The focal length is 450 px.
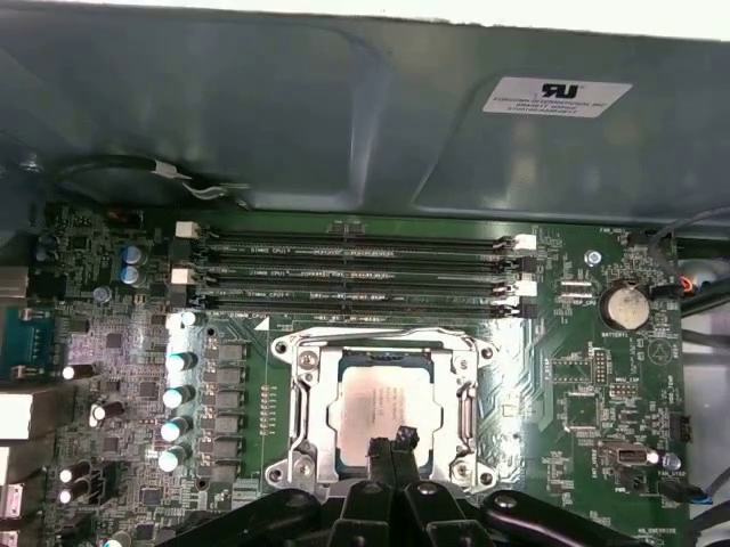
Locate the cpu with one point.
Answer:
(378, 402)

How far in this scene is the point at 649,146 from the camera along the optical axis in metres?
0.14

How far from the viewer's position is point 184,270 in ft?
0.62

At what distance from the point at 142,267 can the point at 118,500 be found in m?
0.10

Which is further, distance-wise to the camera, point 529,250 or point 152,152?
point 529,250

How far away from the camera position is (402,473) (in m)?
0.13

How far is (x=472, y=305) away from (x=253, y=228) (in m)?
0.11

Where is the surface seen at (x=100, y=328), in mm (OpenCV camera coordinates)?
(-119, 22, 204)

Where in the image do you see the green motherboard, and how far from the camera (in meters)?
(592, 389), 0.213 meters

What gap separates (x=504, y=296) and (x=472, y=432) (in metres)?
0.06

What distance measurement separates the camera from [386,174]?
16.7 cm

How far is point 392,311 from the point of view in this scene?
210mm

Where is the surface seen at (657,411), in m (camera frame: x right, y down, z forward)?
(0.140, 0.063, 0.213)

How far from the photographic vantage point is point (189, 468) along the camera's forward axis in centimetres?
19.9

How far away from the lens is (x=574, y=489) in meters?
0.21

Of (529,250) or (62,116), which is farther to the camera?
(529,250)

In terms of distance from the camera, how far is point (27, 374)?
0.645ft

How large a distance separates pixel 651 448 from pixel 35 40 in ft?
0.87

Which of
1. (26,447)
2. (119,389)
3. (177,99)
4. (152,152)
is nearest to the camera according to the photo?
(177,99)
